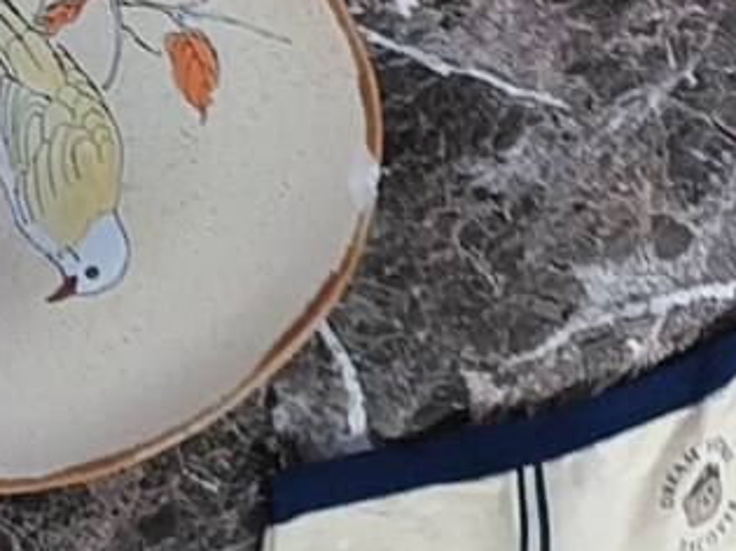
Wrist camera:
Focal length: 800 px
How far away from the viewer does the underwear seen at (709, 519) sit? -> 24.7 cm
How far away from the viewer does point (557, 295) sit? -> 24.6 cm
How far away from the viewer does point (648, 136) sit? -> 26.1 cm
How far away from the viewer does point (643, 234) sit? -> 25.6 cm
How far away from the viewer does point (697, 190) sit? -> 26.3 cm
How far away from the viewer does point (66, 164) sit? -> 21.1 cm
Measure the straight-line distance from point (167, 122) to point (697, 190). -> 17.8 cm
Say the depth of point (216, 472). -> 21.9 cm
